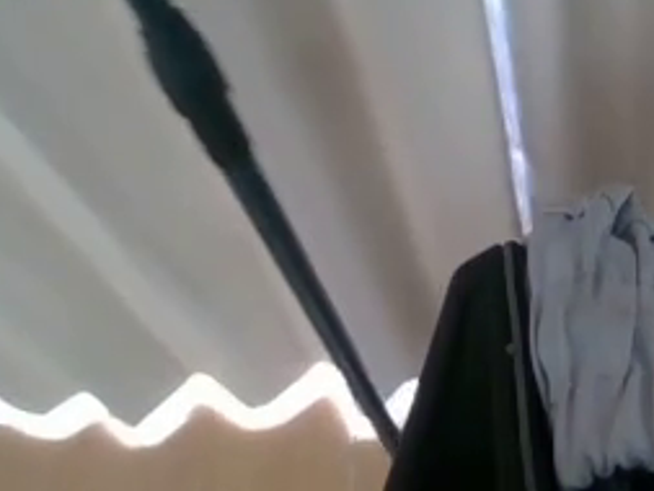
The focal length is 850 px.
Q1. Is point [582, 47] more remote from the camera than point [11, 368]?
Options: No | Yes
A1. No

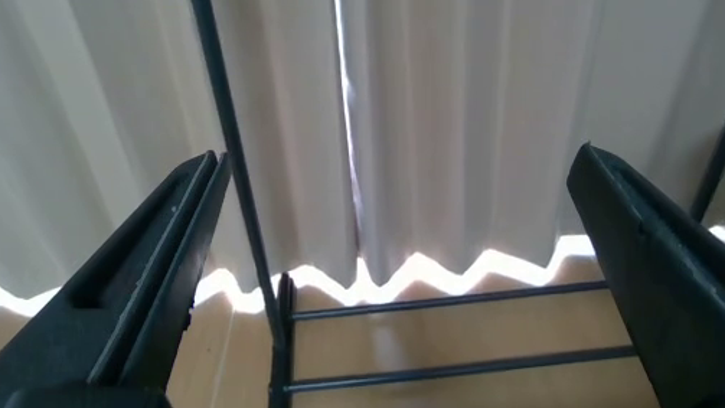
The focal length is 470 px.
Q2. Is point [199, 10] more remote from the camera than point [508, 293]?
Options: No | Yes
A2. No

